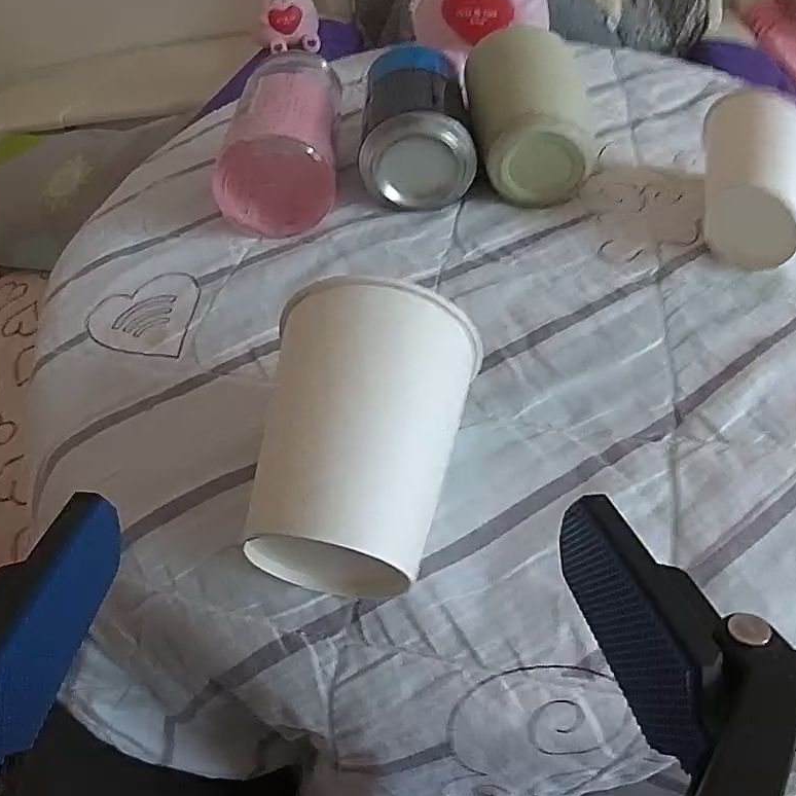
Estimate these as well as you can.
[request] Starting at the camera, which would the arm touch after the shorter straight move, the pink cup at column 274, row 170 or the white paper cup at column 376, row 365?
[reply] The white paper cup
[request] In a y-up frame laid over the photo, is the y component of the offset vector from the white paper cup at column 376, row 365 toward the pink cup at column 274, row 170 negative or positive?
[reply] Positive
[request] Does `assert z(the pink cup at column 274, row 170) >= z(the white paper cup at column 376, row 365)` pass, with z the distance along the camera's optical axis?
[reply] Yes
